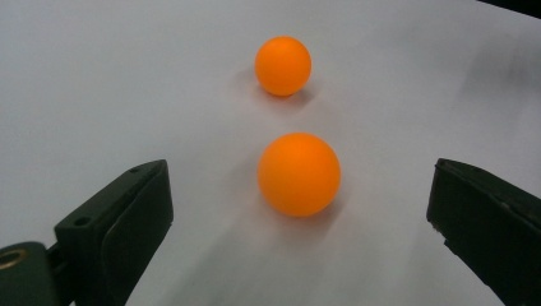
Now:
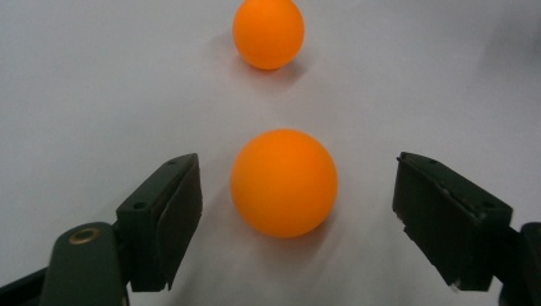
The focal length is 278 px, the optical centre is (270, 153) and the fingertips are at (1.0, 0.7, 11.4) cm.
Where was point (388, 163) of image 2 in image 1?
[386, 167]
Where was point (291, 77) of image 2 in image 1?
[302, 101]
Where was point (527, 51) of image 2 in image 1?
[502, 79]
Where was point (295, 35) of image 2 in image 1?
[304, 68]
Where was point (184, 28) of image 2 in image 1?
[213, 66]
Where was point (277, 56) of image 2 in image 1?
[290, 85]
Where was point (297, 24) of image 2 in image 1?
[306, 60]
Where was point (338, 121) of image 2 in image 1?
[342, 135]
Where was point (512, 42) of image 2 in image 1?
[488, 72]
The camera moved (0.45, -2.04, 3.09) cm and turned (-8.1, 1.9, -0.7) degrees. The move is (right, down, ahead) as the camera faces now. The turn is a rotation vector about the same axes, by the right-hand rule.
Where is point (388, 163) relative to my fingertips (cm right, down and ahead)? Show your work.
In image 1: (386, 167)
Lens distortion: small
Corrected for the turn = (386, 167) rotated by (8.1, -1.9, 0.7) degrees = (376, 129)
Parallax in y = 129 − 163 = -34 px
Pixels from centre = 129 − 153 = -24 px
Depth = (focal length × move down − pixels from centre × move ahead) / parallax = (278 × (-2.04) − (-24) × 3.09) / (-34) = (-567.12 − (-74.16)) / (-34) = -492.96 / (-34) = 14.5 cm
Right of the camera = (x − centre x) × depth / focal length = (388 − 270) × 14.5 / 278 = 6.2 cm
Down from the camera = (y − centre y) × depth / focal length = (163 − 153) × 14.5 / 278 = 0.5 cm
Offset = (right, down, depth) − fingertips = (6.2, 0.5, 14.5) − (1.0, 0.7, 11.4) = (5.2, -0.2, 3.1) cm
If I closed now, would that point be between the fingertips? no
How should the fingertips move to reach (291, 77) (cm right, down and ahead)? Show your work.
In image 1: (302, 101)
Lens distortion: small
Corrected for the turn = (302, 101) rotated by (8.1, -1.9, 0.7) degrees = (295, 60)
Parallax in y = 60 − 77 = -17 px
Pixels from centre = 60 − 153 = -93 px
Depth = (focal length × move down − pixels from centre × move ahead) / parallax = (278 × (-2.04) − (-93) × 3.09) / (-17) = (-567.12 − (-287.37)) / (-17) = -279.75 / (-17) = 16.5 cm
Right of the camera = (x − centre x) × depth / focal length = (291 − 270) × 16.5 / 278 = 1.2 cm
Down from the camera = (y − centre y) × depth / focal length = (77 − 153) × 16.5 / 278 = -4.5 cm
Offset = (right, down, depth) − fingertips = (1.2, -4.5, 16.5) − (1.0, 0.7, 11.4) = (0.2, -5.2, 5.1) cm
If I closed now, would that point be between the fingertips? no
